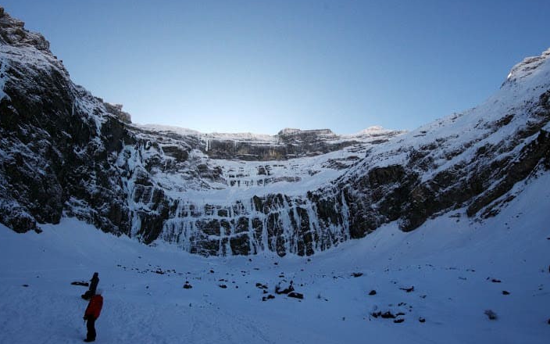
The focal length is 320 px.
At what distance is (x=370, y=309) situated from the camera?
1853cm

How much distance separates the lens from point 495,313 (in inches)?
566

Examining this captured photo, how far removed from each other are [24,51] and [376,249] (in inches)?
2586

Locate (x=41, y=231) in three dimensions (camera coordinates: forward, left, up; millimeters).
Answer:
(39386, 29432, -7566)

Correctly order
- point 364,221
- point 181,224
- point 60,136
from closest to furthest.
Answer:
1. point 60,136
2. point 364,221
3. point 181,224

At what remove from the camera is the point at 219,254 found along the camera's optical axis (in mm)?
67493

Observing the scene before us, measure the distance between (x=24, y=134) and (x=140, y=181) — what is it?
27.0 metres

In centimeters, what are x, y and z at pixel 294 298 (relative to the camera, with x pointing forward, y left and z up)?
(2184, -135, -859)

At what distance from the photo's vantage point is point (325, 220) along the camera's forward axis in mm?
66460

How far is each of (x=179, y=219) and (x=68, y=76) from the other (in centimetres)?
3529

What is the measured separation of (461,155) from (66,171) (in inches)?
2448

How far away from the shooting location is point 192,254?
6611 cm

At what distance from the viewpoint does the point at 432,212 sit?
49.3 metres

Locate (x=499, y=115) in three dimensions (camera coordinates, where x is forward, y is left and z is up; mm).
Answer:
(50583, -34460, 8670)

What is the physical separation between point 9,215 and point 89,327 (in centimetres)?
3649

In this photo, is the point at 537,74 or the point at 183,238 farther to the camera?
the point at 183,238

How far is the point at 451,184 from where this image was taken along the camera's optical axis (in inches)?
1916

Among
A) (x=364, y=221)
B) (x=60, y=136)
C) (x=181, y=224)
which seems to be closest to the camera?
(x=60, y=136)

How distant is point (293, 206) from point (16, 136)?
50818mm

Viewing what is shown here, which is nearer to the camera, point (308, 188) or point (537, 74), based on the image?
point (537, 74)

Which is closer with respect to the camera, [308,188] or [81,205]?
[81,205]

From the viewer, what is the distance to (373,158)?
2593 inches

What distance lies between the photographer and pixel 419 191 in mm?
51935
